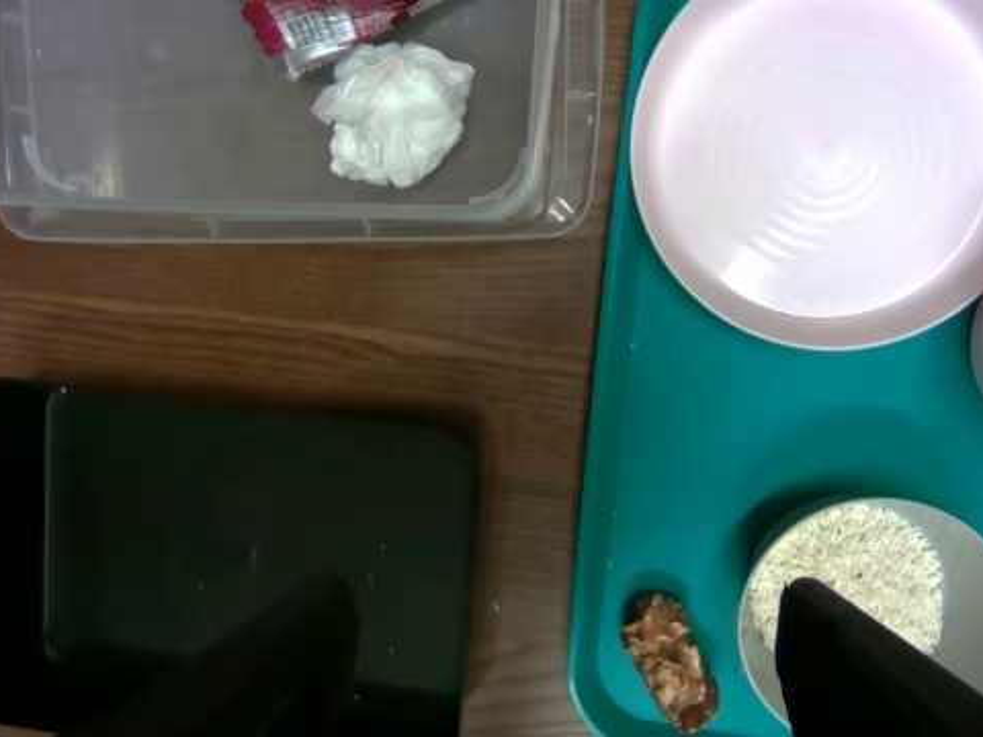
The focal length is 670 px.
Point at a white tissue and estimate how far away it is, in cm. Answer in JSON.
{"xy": [398, 109], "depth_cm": 30.0}
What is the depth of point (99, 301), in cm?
36.5
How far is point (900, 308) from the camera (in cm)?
31.6
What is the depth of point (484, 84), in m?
0.33
